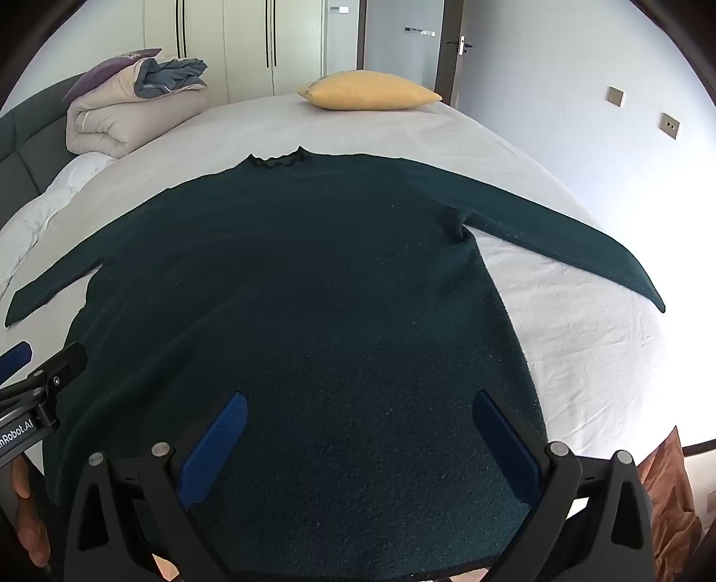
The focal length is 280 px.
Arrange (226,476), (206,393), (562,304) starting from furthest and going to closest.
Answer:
(562,304) → (206,393) → (226,476)

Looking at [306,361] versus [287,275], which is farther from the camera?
[287,275]

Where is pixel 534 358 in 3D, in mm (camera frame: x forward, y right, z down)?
(178, 135, 41)

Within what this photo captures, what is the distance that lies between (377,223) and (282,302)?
0.126 meters

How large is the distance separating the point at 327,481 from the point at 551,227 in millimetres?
395

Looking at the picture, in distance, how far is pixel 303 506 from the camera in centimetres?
11.8

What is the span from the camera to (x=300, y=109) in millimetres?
764

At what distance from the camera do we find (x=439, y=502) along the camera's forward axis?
0.394 feet

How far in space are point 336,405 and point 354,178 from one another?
28.2 centimetres

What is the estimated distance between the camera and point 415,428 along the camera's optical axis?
0.151 m

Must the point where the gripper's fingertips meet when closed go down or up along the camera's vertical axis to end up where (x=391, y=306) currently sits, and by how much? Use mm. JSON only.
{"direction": "up", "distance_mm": 36}

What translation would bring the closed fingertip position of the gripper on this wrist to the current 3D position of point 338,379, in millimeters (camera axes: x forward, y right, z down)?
(40, -14, 10)

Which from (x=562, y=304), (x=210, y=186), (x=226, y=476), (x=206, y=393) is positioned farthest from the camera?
(x=210, y=186)

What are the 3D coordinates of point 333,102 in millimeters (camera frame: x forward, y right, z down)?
(626, -73, -578)

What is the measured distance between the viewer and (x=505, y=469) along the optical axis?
0.238 ft

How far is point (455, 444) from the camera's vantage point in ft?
0.469

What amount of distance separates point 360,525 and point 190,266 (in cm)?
25.4

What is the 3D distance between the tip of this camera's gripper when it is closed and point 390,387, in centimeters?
4.5

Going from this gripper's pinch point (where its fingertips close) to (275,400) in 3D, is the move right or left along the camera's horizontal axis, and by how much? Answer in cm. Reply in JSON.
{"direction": "left", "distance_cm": 5.3}

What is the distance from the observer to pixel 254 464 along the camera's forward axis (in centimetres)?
13.2

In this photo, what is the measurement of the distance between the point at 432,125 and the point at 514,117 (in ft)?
5.286

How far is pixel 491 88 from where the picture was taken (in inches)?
61.86

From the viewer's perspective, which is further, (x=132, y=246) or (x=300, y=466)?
(x=132, y=246)

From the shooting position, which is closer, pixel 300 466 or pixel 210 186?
pixel 300 466

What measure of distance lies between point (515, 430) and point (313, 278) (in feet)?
0.608

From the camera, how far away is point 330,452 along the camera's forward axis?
0.141 metres

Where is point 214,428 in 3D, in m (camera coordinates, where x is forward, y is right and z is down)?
(0.077, -0.049, 0.041)
